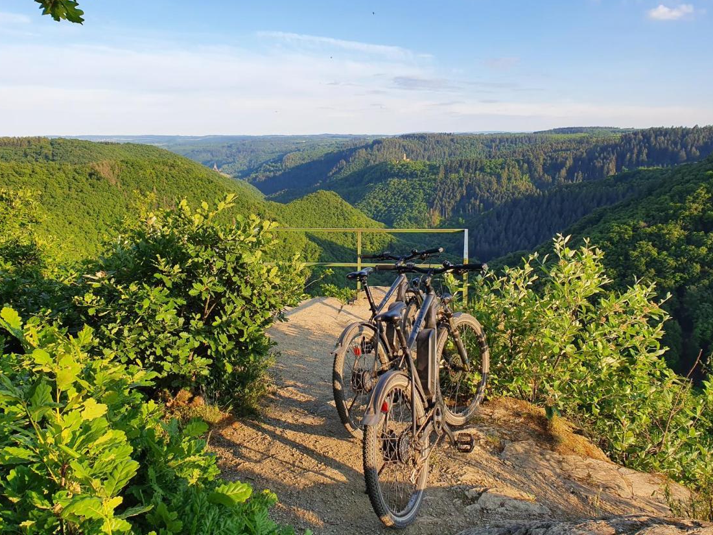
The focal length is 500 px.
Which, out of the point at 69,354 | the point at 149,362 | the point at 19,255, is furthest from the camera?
the point at 19,255

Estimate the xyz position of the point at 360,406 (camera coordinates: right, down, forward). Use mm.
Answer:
(33, 1109, 3976)

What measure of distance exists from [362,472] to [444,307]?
1.23 m

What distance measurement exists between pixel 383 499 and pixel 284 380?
2.32m

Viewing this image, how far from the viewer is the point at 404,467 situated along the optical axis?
2759mm

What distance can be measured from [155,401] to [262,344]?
90cm

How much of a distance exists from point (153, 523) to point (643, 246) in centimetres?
4271

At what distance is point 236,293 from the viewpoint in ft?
12.0

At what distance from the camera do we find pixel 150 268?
142 inches

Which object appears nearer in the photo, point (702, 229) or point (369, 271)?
point (369, 271)

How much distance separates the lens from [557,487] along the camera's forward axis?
123 inches

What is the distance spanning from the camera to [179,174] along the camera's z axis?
227 ft

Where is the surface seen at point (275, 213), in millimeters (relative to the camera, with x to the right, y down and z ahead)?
(-10990, -7226, 67499)

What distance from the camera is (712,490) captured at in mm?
2623

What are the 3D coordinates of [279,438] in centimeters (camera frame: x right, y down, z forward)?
(-55, 123, 357)

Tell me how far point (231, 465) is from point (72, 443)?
2.38 m

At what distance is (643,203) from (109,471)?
52.1 metres

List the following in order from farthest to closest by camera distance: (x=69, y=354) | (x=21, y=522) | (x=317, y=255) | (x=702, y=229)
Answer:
1. (x=317, y=255)
2. (x=702, y=229)
3. (x=69, y=354)
4. (x=21, y=522)

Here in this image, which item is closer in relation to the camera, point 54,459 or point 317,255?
point 54,459

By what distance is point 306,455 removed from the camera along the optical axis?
11.0 ft

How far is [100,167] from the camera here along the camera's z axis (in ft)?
202

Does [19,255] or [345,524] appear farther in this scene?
[19,255]

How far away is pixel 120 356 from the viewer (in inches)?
115
